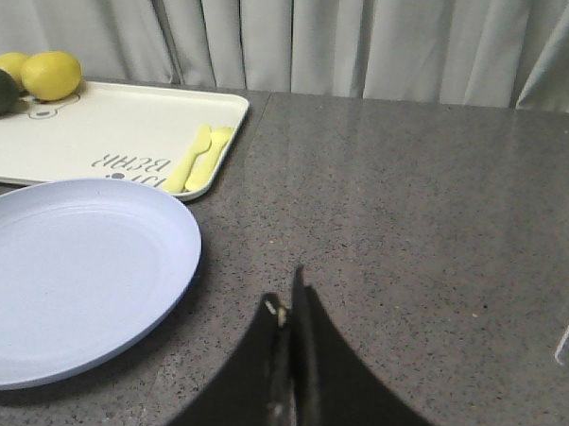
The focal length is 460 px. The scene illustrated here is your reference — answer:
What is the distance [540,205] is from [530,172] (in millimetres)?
71

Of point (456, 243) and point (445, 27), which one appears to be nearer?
point (456, 243)

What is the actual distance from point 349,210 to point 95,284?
247mm

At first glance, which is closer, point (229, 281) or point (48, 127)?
point (229, 281)

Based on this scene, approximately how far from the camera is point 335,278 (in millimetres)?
398

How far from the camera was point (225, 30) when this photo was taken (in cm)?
67.9

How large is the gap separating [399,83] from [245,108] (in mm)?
236

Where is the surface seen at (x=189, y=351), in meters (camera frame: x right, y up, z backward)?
(-0.068, -0.099, -0.336)

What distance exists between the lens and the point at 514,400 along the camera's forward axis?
31.3cm

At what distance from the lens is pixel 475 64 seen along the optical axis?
661 millimetres

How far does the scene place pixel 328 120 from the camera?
64.5cm

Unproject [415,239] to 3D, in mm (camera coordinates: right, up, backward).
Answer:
(123, -25, -442)

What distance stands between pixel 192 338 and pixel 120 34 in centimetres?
55.5

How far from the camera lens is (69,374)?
0.292 m

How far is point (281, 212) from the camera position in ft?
1.542

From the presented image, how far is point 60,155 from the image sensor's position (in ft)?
1.776

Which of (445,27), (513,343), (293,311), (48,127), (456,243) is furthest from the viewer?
(445,27)

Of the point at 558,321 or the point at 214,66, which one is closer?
the point at 558,321

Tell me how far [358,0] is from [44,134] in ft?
1.457

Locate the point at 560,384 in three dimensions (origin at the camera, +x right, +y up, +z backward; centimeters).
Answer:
(18.7, -11.6, -32.3)

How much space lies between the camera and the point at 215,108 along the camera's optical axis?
0.657 m

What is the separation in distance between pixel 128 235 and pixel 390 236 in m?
0.244

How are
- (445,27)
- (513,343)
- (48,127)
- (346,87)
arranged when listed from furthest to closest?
1. (346,87)
2. (445,27)
3. (48,127)
4. (513,343)
